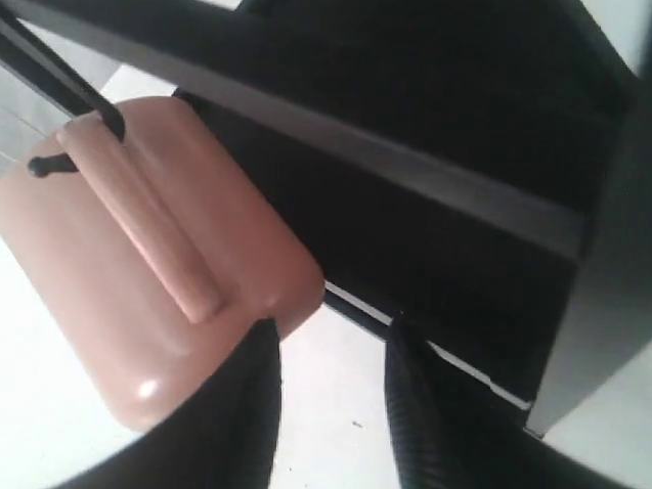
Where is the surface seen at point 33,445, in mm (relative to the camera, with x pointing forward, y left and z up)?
(445, 252, -172)

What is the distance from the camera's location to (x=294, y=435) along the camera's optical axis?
37.1 cm

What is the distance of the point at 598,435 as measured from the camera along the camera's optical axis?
334 millimetres

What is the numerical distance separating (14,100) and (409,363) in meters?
0.69

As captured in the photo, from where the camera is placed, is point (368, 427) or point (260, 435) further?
point (368, 427)

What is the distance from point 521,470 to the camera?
63 mm

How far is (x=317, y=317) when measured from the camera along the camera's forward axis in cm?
40.1

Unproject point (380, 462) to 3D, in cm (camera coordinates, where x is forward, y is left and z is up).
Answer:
(34.5, -3.6, -14.5)

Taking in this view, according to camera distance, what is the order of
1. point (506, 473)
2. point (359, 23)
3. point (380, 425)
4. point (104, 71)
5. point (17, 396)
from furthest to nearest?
point (104, 71)
point (17, 396)
point (380, 425)
point (359, 23)
point (506, 473)

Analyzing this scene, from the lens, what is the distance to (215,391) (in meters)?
0.09

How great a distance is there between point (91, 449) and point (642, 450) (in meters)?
0.40

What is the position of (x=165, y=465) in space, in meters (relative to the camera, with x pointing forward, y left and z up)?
(0.066, 0.020, -0.028)

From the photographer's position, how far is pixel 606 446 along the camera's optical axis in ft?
1.09

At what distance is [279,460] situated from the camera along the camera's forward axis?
0.37 meters

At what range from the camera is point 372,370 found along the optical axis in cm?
37.0

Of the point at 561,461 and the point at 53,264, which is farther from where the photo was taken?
the point at 53,264

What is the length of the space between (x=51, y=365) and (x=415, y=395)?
1.563 feet

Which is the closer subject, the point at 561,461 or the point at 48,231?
the point at 561,461

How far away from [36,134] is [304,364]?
510 mm

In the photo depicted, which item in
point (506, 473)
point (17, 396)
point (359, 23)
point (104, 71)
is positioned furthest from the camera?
point (104, 71)

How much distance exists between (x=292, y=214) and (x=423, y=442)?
156 millimetres

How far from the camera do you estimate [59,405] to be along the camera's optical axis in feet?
1.48

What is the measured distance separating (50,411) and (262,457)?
43.7cm
